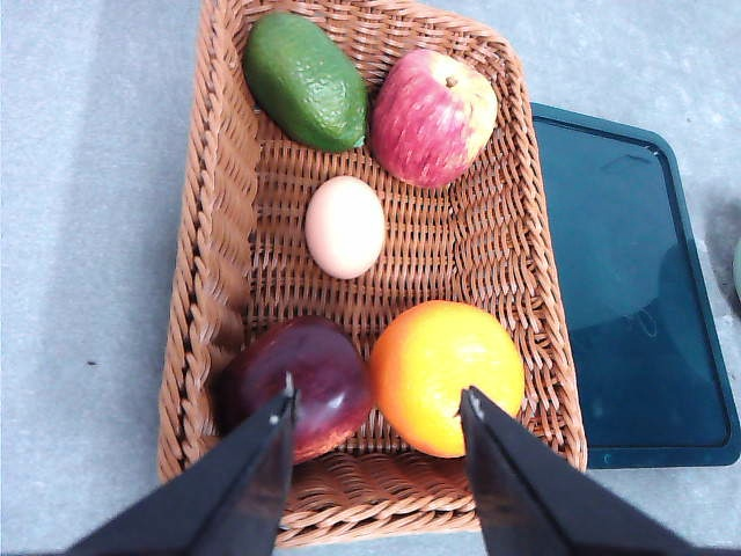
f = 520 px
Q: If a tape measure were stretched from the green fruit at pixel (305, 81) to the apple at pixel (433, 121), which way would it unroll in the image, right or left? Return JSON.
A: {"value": "right"}
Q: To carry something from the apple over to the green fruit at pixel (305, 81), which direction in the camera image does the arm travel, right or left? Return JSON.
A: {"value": "left"}
